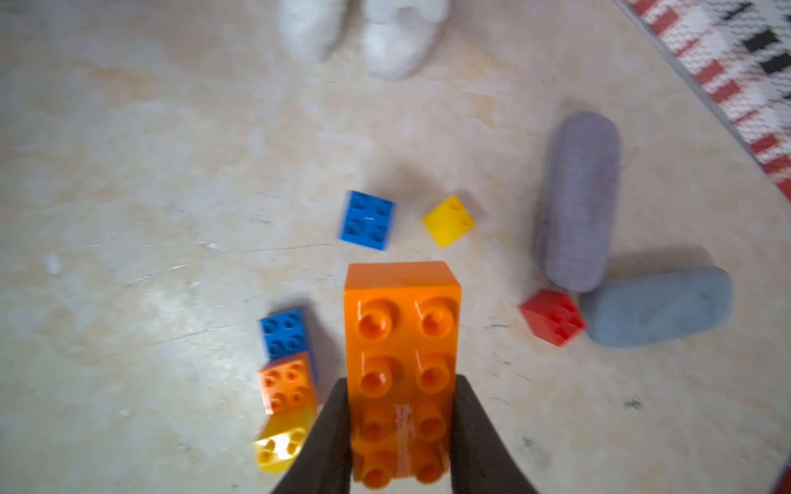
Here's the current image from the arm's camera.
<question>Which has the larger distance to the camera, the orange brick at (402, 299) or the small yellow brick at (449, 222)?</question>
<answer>the small yellow brick</answer>
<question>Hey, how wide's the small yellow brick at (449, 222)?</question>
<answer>3.6 cm</answer>
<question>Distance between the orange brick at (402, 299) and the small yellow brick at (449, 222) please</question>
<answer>17.4 cm</answer>
